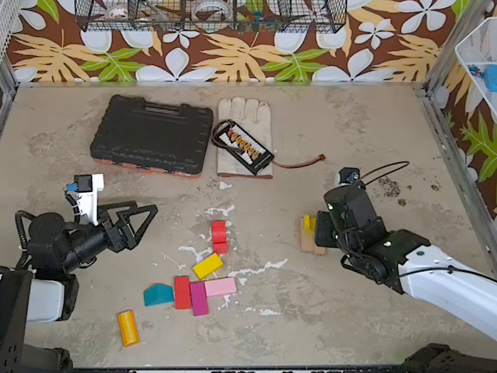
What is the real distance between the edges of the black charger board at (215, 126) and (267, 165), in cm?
16.0
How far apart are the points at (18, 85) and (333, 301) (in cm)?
98.7
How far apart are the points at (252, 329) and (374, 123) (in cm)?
62.4
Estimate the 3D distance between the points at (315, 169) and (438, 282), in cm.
52.7
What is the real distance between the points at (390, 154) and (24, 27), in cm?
97.4
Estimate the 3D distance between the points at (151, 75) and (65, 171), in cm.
37.1
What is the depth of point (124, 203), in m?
0.873
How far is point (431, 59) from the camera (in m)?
1.204
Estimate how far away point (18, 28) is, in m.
1.124
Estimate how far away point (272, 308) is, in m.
0.852
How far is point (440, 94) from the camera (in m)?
1.247
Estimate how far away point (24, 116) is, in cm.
117.9
